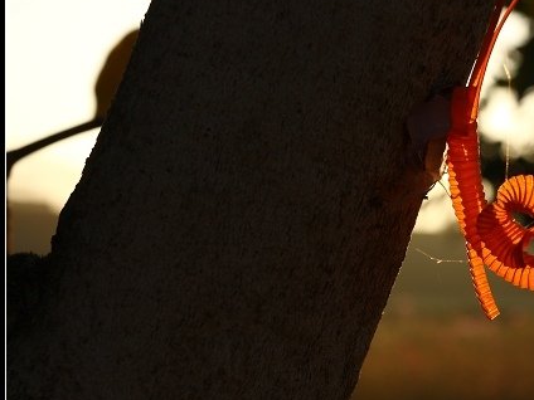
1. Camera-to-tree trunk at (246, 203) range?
Somewhere near 69.0 centimetres.
